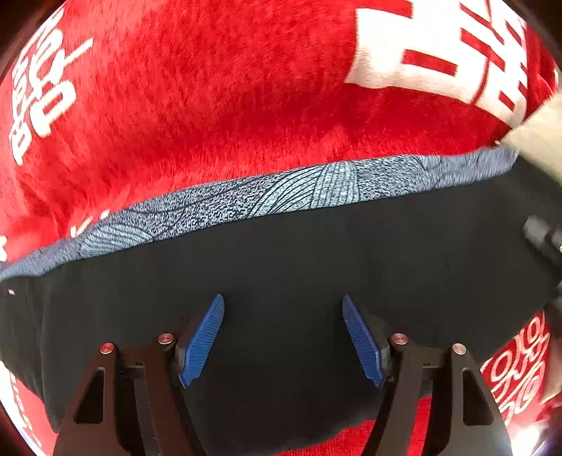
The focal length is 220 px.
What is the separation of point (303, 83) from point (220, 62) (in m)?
0.054

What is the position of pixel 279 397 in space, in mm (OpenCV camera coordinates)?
(-1, 91, 100)

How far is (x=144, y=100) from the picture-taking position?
10.0 centimetres

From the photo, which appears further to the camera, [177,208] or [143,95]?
[177,208]

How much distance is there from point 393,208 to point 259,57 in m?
0.137

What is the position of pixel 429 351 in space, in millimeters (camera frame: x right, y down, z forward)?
(57, 43, 62)

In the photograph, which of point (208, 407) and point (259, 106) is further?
point (259, 106)

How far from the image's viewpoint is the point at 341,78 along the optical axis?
110mm

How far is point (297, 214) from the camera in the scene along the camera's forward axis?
0.144 meters

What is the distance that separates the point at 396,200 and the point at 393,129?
2.53 inches

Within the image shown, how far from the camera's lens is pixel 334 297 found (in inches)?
4.80

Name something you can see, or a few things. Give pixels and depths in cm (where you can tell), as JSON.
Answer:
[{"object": "red blanket", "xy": [228, 99], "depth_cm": 11.7}, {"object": "blue-grey patterned band", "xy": [281, 189]}]

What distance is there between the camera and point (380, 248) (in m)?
0.134

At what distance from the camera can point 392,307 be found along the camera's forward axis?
116mm

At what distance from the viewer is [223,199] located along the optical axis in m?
0.147

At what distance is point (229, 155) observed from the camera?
0.497 ft

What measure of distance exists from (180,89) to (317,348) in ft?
0.582
